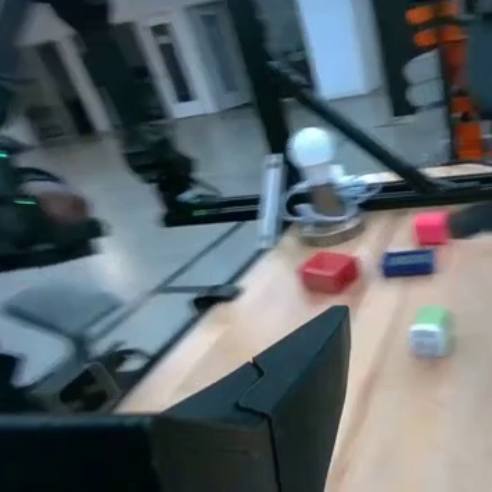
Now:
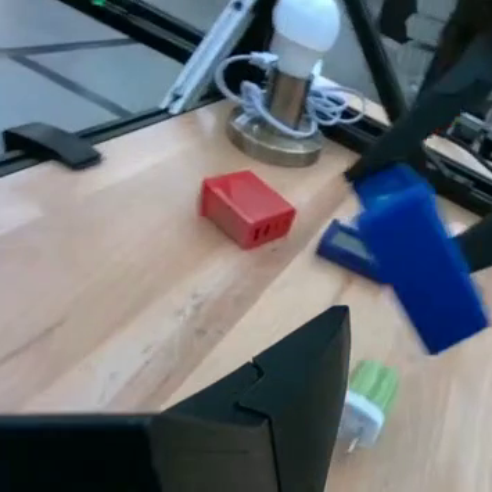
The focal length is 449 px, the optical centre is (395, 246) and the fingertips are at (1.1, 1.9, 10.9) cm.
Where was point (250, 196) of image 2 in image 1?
[327, 263]
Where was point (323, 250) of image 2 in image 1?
[387, 271]
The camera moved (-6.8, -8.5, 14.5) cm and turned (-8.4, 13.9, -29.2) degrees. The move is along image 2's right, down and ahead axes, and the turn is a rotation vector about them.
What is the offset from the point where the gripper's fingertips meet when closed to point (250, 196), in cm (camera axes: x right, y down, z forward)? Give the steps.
In image 1: (327, 263)
Lens distortion: small
With the camera's turn undone = (327, 263) rotated by (8.4, -13.9, 29.2) degrees = (230, 131)
Shift in y = 131 − 196 = -65 px
Pixels from centre = 131 − 246 = -115 px
Depth = (focal length × move down − pixels from centre × move ahead) ÷ shift = (449 × (-8.5) − (-115) × 14.5) ÷ (-65) = (-3816.5 − (-1667.5)) ÷ (-65) = -2149 ÷ (-65) = 33.1 cm
Right of the camera = (x − centre x) × depth ÷ focal length = (250 − 395) × 33.1 ÷ 449 = -10.7 cm
Down from the camera = (y − centre y) × depth ÷ focal length = (196 − 246) × 33.1 ÷ 449 = -3.7 cm
Offset = (right, down, depth) − fingertips = (-10.7, -3.7, 33.1) − (1.1, 1.9, 10.9) = (-11.8, -5.6, 22.2) cm
Would closing now pinch that exact spot? no
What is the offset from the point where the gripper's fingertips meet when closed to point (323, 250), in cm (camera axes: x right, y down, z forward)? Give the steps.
In image 1: (387, 271)
Lens distortion: small
With the camera's turn undone = (387, 271) rotated by (8.4, -13.9, 29.2) degrees = (285, 172)
Shift in y = 172 − 250 = -78 px
Pixels from centre = 172 − 246 = -74 px
Depth = (focal length × move down − pixels from centre × move ahead) ÷ shift = (449 × (-8.5) − (-74) × 14.5) ÷ (-78) = (-3816.5 − (-1073)) ÷ (-78) = -2743.5 ÷ (-78) = 35.2 cm
Right of the camera = (x − centre x) × depth ÷ focal length = (323 − 395) × 35.2 ÷ 449 = -5.6 cm
Down from the camera = (y − centre y) × depth ÷ focal length = (250 − 246) × 35.2 ÷ 449 = 0.3 cm
Offset = (right, down, depth) − fingertips = (-5.6, 0.3, 35.2) − (1.1, 1.9, 10.9) = (-6.7, -1.6, 24.3) cm
Would closing now pinch that exact spot? no
